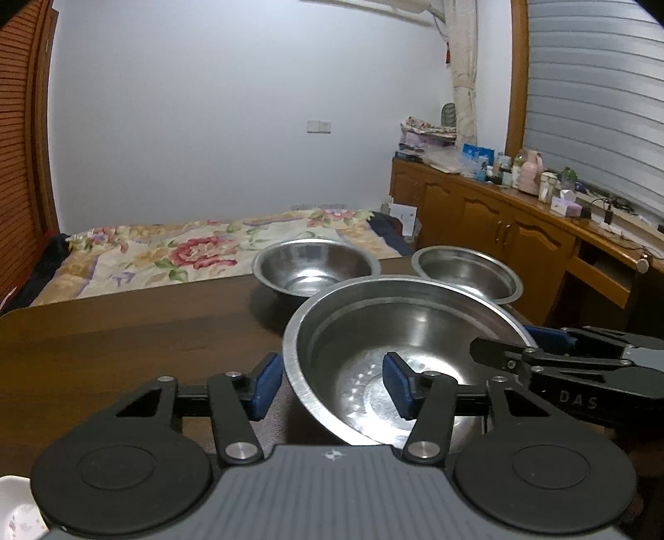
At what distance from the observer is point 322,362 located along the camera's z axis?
0.208 meters

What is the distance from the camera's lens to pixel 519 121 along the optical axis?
1.389m

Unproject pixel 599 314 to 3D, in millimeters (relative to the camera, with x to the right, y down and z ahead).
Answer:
(1194, 113, 1019)

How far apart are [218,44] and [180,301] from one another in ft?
6.160

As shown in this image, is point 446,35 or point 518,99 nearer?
point 518,99

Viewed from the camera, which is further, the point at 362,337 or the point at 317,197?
the point at 317,197

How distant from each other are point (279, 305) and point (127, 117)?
1.911m

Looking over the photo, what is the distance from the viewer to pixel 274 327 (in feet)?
0.910

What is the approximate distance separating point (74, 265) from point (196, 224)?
0.565 metres

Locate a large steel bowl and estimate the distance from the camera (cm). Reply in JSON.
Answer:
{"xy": [415, 332], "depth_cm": 24.3}

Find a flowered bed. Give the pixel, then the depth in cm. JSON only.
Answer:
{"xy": [186, 249], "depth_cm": 101.7}

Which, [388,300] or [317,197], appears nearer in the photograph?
[388,300]

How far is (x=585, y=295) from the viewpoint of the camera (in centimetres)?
106.0

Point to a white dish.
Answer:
[16, 511]

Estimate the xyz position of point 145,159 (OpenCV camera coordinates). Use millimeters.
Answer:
(-1182, -802, 1521)

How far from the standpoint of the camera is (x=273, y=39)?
141.5 centimetres

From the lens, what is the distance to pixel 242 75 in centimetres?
148.5

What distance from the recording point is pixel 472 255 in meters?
0.350

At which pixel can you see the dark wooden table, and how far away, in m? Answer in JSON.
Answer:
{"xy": [124, 332], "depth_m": 0.246}

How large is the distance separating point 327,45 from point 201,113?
0.910m

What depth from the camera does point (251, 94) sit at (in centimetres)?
156.9
